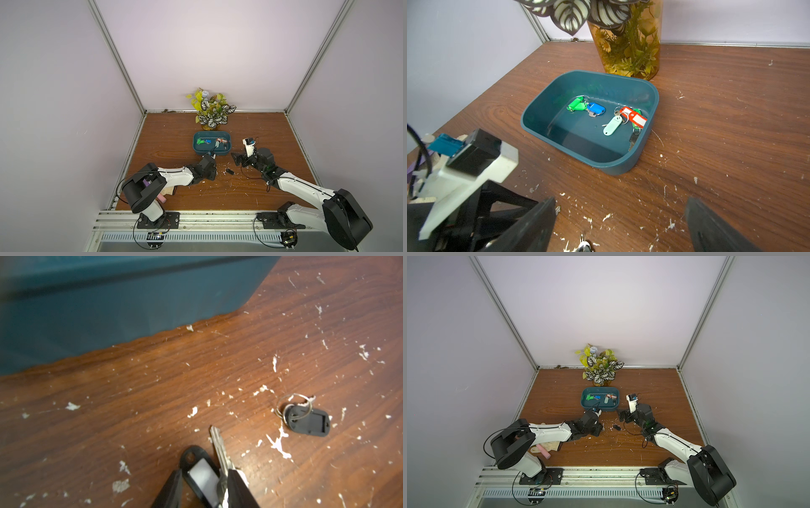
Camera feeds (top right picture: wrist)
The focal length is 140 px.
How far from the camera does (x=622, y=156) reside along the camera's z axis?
18.5 cm

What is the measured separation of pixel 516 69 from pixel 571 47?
0.264 m

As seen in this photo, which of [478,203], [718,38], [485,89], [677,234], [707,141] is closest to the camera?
[478,203]

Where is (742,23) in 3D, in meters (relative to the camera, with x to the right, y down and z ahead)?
(0.303, -0.226, 0.333)

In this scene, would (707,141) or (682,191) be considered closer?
(682,191)

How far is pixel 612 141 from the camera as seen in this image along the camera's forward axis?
281mm

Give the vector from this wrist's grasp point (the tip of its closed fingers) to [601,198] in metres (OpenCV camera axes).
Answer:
(-0.021, 0.057, 0.130)

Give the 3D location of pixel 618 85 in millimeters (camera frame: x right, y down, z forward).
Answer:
(11, -79, 294)

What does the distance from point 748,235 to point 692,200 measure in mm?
148

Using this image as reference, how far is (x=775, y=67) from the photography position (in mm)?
293

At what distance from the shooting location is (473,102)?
52.9 centimetres

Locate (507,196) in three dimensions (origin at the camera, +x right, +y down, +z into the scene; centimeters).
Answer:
(-15.0, 9.4, 20.0)

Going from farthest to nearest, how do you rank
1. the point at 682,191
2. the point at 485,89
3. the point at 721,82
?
the point at 485,89
the point at 721,82
the point at 682,191

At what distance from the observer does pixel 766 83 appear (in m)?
0.277

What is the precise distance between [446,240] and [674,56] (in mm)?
502

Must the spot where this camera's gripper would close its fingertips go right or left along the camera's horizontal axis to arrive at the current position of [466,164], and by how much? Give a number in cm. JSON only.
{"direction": "left", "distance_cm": 13.5}

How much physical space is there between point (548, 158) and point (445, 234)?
0.554 feet

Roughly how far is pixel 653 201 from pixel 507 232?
0.187 metres

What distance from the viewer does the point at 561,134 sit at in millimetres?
322

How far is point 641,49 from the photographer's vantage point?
0.308 metres

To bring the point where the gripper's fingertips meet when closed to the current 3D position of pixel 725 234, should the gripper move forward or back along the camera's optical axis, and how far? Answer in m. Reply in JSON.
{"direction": "back", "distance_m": 0.031}

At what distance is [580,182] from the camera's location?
0.814 feet

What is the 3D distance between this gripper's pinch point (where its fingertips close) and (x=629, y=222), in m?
0.129

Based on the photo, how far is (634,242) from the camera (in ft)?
0.604

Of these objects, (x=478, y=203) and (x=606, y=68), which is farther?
(x=606, y=68)

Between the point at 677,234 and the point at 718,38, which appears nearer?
the point at 677,234

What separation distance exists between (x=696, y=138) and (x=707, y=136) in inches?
0.73
